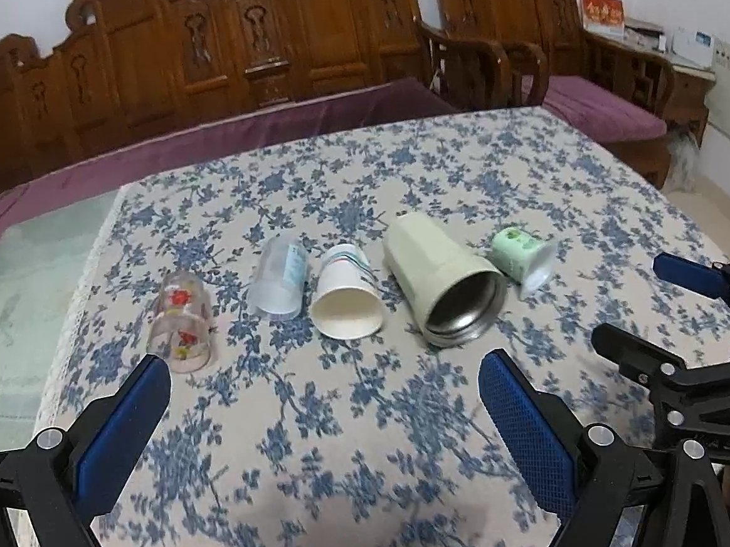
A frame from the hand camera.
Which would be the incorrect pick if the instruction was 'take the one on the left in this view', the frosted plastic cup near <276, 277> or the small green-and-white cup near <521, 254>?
The small green-and-white cup
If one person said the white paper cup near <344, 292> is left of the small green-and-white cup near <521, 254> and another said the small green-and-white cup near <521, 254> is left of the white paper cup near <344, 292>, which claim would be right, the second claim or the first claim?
The first claim
